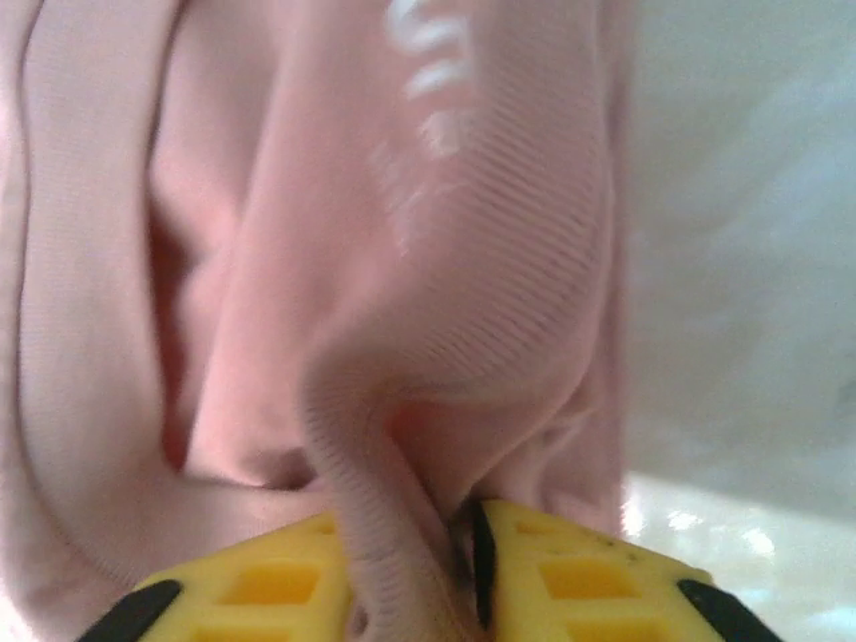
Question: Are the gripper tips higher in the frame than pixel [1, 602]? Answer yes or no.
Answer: yes

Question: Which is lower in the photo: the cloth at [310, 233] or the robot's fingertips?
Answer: the robot's fingertips

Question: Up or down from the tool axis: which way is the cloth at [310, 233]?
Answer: up

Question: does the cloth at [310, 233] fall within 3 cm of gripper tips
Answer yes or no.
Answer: no

